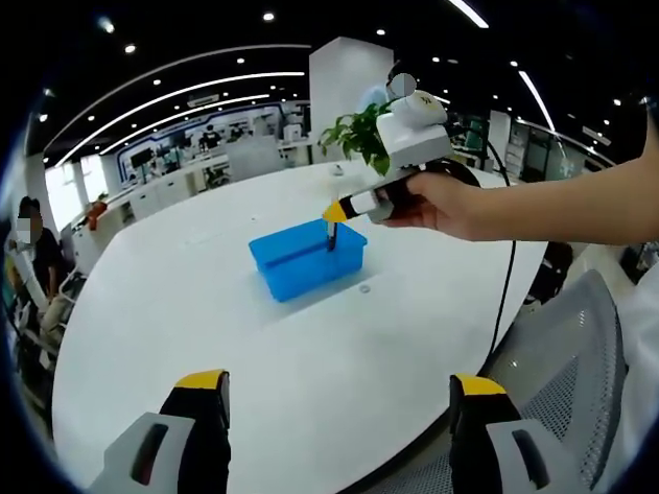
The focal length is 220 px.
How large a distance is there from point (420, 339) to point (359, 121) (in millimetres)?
673

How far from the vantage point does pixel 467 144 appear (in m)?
1.29

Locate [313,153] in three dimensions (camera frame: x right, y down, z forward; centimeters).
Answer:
(-28.9, -167.1, 365.9)

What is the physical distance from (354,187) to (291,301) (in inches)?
22.23

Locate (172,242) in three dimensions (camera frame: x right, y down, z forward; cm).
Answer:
(-45.3, -2.3, 52.1)

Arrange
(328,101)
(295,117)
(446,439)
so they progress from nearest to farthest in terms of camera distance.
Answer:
(446,439) → (328,101) → (295,117)

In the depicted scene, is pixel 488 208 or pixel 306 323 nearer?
pixel 488 208

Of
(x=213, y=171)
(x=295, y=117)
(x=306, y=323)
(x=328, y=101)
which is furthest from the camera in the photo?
(x=295, y=117)

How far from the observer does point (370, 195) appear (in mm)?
221

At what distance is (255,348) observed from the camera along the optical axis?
244 mm

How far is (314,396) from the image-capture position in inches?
7.48

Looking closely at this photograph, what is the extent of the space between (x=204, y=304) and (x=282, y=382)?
7.79 inches

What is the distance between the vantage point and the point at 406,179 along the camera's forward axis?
20.2 centimetres

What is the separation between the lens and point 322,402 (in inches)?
7.24

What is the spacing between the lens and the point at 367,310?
28.9 cm

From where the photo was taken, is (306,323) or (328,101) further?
(328,101)

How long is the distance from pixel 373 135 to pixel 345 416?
71.9cm

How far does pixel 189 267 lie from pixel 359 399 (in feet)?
1.37

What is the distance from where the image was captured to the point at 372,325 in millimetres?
268

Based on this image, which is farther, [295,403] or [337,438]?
[295,403]

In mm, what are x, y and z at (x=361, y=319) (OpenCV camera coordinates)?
(42, 95, 278)

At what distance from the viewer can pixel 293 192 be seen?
2.490ft

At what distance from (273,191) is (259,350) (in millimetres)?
659
